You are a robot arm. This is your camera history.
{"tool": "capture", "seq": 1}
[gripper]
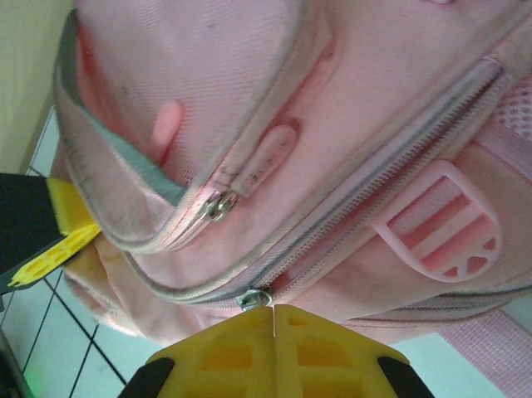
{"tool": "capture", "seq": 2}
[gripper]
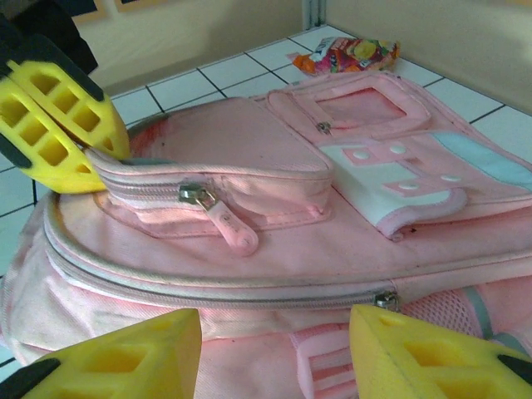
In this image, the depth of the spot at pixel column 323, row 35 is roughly 655 mm.
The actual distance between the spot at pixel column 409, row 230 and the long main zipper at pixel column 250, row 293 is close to 105 mm.
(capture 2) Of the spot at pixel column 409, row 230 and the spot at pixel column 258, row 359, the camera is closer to the spot at pixel column 258, row 359.
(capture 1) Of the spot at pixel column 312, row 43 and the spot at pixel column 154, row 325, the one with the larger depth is the spot at pixel column 154, row 325.
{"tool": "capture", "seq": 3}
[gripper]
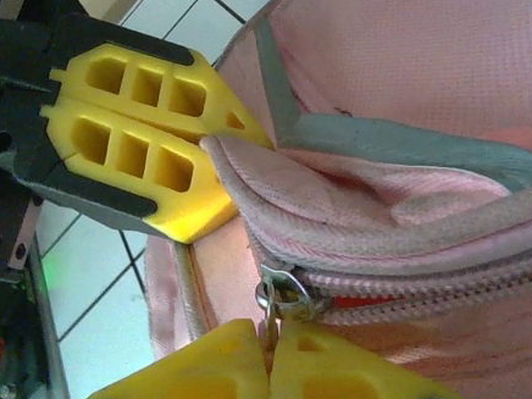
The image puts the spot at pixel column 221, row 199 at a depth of 136 mm.
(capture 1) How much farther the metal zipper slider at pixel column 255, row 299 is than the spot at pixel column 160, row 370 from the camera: 62 mm.
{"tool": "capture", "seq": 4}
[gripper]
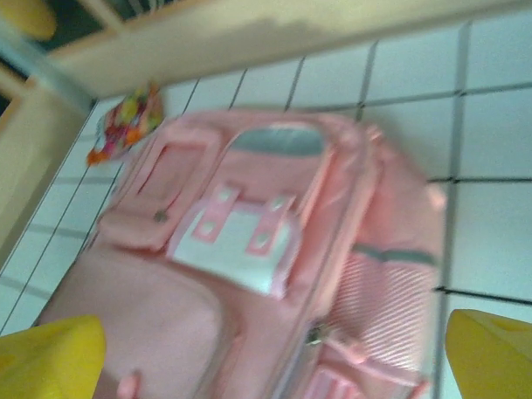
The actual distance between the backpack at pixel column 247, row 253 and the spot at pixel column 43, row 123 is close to 703 mm.
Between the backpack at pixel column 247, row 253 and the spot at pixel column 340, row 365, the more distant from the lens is the backpack at pixel column 247, row 253.
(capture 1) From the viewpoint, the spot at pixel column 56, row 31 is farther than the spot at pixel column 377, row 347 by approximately 455 mm.
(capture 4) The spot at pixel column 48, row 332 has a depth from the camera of 80 mm.
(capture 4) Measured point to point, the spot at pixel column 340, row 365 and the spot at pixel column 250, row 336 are 63 mm apart.
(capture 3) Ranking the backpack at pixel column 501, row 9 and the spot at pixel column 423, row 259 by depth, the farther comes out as the backpack at pixel column 501, row 9.
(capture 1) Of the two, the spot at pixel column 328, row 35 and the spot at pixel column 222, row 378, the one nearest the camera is the spot at pixel column 222, row 378.
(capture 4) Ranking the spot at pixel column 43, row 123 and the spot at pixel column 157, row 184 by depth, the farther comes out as the spot at pixel column 43, row 123.
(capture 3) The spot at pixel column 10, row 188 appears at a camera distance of 147 mm.
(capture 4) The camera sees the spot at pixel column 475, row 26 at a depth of 374 mm.
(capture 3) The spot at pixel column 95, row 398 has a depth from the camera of 66 mm.
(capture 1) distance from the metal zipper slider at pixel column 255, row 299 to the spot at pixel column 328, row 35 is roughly 103 mm
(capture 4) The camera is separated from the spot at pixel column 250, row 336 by 235 mm.
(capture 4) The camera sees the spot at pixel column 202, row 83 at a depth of 582 mm.
